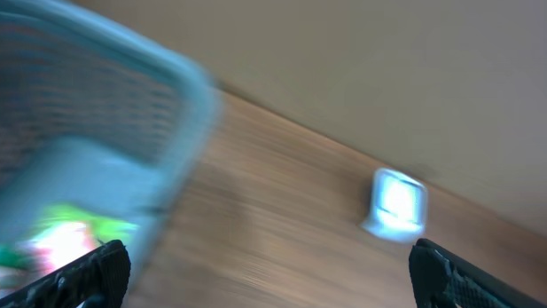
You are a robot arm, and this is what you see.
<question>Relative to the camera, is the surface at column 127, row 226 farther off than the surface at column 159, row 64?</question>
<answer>yes</answer>
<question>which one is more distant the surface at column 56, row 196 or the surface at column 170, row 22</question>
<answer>surface at column 170, row 22</answer>
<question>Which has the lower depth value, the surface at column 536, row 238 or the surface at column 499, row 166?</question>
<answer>surface at column 499, row 166</answer>
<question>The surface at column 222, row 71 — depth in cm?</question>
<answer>63.9</answer>
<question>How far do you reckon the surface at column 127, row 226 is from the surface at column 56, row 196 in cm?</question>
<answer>12.0</answer>
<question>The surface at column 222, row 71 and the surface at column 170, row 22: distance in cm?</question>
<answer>14.1</answer>
